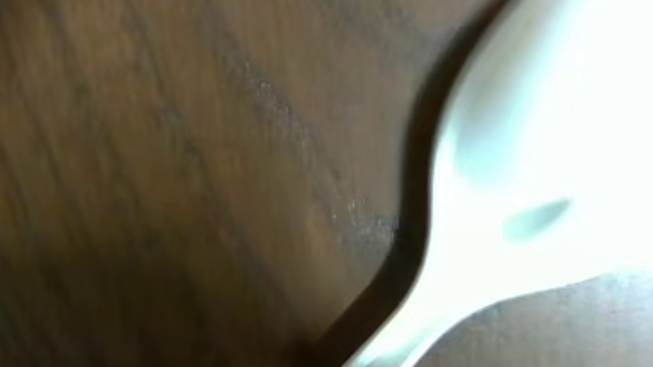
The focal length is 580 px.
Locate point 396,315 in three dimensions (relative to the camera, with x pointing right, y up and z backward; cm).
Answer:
(1.1, -2.0, -8.7)

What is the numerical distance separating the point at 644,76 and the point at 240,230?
5.9cm

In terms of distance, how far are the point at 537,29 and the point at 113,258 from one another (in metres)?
0.07

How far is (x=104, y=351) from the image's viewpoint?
0.09 m

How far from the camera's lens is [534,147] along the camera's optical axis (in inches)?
3.20

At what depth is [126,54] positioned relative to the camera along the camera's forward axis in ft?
0.26

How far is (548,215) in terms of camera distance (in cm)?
8.4

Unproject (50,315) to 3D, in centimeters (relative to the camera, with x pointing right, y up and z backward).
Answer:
(-4.3, -2.0, -8.6)

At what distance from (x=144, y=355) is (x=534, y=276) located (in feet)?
0.20

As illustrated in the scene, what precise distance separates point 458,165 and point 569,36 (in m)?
0.02

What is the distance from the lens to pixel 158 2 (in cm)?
7.7

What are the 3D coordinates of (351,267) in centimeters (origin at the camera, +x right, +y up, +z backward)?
(0.4, -1.3, -8.6)

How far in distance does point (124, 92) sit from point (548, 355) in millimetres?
75

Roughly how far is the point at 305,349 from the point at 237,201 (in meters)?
0.03

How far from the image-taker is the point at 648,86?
80 millimetres

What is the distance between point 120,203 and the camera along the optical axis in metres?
0.08

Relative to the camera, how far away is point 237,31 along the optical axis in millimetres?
78

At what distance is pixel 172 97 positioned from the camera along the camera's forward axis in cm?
8.0
